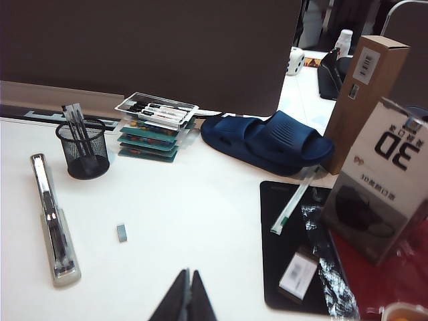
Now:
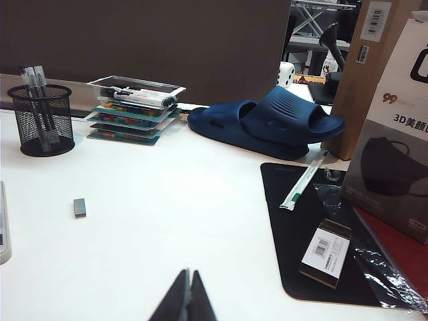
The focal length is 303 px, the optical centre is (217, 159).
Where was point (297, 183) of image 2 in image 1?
[287, 206]
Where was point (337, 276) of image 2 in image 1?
[302, 297]
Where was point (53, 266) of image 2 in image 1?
[111, 285]
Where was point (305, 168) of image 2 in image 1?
[297, 186]
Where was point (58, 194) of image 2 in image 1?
[104, 219]
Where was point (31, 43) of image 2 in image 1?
[60, 57]
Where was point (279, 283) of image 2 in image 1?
[262, 298]
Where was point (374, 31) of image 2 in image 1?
[364, 74]
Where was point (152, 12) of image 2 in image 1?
[168, 33]
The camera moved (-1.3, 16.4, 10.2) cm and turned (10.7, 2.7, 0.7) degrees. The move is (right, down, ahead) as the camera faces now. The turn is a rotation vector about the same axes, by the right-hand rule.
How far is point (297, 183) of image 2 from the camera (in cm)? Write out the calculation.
In image 1: (287, 206)
Lens distortion: small
Corrected for the turn = (287, 206) rotated by (-10.7, -2.7, -0.7) degrees = (276, 265)
Disparity in y = 265 - 183 = 82 px
Pixels from centre = 265 - 159 = 106 px
Depth = (focal length × move down - pixels from centre × move ahead) / disparity = (303 × 16.4 - 106 × 10.2) / 82 = (4969.2 - 1081.2) / 82 = 3888 / 82 = 47.4 cm
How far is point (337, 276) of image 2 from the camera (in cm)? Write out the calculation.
In image 1: (302, 297)
Lens distortion: small
Corrected for the turn = (302, 297) rotated by (-10.7, -2.7, -0.7) degrees = (298, 369)
Disparity in y = 369 - 276 = 93 px
Pixels from centre = 369 - 159 = 210 px
Depth = (focal length × move down - pixels from centre × move ahead) / disparity = (303 × 16.4 - 210 × 10.2) / 93 = (4969.2 - 2142) / 93 = 2827.2 / 93 = 30.4 cm
